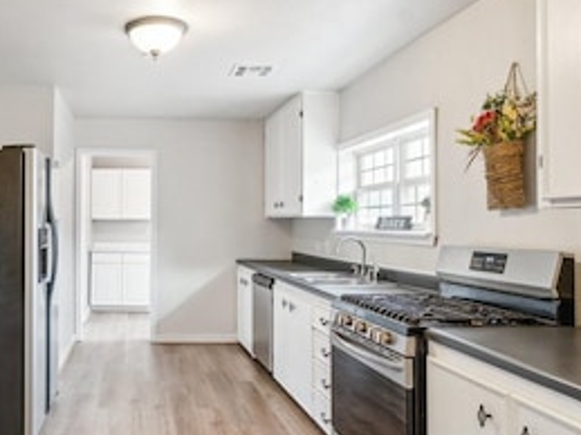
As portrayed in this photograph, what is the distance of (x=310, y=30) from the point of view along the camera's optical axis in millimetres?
3283

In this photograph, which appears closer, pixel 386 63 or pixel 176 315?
pixel 386 63

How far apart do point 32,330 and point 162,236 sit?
2.79m

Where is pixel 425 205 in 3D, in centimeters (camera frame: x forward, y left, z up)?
(361, -73, 8)

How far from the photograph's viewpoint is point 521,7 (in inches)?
107

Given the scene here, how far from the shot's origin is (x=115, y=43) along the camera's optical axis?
3215mm

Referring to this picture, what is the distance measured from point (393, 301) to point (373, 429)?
0.61 meters

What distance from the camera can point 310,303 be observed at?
3.65m

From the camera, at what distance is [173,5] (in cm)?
271

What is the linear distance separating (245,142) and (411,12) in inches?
120

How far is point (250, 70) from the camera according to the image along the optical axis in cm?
404

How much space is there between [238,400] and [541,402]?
8.93ft

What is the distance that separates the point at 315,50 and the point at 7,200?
2.15 metres

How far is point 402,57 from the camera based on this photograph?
3.78 m

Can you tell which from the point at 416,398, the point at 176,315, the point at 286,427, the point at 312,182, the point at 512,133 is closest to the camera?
the point at 416,398

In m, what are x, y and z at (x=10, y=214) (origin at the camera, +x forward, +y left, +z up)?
(2.85, 1.61, 0.02)

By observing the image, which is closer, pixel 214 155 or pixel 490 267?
pixel 490 267

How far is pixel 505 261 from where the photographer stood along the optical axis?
274 cm

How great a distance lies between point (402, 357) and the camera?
7.39 ft

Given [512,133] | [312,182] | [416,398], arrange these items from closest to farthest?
1. [416,398]
2. [512,133]
3. [312,182]

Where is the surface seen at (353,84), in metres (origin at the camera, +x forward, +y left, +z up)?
(4.58, -0.41, 1.05)

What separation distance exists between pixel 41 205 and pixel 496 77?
98.3 inches

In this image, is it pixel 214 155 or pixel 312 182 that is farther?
pixel 214 155
